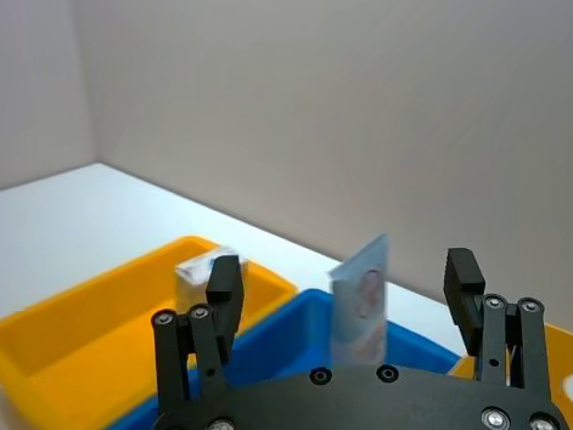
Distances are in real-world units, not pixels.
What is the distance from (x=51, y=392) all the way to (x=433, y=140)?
0.440 meters

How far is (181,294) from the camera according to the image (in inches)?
17.51

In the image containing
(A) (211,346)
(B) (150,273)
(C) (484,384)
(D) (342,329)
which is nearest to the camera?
(C) (484,384)

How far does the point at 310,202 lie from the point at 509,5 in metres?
0.337

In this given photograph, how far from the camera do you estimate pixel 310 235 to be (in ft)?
2.196

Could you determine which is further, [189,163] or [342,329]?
[189,163]

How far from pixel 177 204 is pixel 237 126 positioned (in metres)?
0.193

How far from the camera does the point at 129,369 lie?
0.472m

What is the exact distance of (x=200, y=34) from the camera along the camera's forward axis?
2.165 feet

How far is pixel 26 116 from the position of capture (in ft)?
2.796

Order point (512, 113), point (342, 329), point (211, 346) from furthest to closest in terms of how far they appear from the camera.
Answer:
point (512, 113)
point (342, 329)
point (211, 346)

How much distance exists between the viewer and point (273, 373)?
451 mm

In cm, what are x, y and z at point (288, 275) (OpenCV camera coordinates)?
(0.4, 7.8, 62.4)

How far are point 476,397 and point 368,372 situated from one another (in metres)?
0.026

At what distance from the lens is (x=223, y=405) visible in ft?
0.377

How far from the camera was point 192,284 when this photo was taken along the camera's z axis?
0.426 meters

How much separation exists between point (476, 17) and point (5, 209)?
728 mm

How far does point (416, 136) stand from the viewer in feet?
1.647

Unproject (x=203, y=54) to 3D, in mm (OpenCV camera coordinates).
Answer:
(-113, -222, 668)

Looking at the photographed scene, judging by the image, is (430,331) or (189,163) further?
(189,163)

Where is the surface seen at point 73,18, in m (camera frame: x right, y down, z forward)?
(-0.365, -0.338, 0.848)

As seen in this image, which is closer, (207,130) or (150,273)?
(150,273)

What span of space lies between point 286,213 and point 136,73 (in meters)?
0.343
